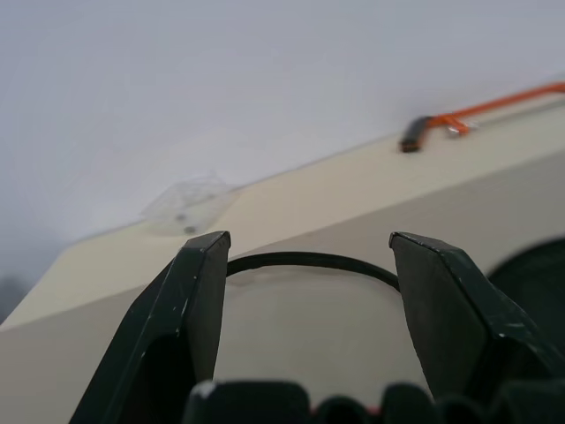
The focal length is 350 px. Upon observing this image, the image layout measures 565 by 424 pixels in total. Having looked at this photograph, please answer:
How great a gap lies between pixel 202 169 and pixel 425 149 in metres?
0.33

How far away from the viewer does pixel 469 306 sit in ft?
0.21

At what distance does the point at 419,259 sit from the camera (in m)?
0.09

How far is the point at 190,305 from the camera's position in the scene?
0.211 feet

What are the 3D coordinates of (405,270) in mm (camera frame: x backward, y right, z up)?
(-97, 34, -16)

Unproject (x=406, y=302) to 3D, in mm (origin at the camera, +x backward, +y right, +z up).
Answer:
(-97, 35, -25)

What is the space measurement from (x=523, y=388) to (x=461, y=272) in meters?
0.02

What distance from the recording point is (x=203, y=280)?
71 millimetres

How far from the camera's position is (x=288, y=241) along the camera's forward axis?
1.210 ft

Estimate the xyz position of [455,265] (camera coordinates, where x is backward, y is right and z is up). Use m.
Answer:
(-0.073, 0.036, -0.011)

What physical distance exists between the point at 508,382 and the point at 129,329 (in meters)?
0.07

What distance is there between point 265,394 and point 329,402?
0.034 ft

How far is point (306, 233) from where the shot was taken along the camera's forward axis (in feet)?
1.21

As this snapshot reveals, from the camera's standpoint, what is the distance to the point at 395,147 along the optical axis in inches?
19.27

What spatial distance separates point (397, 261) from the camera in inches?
4.17

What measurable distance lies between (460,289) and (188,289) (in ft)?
0.17

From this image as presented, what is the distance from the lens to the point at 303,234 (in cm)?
37.0

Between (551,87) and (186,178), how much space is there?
52.9cm
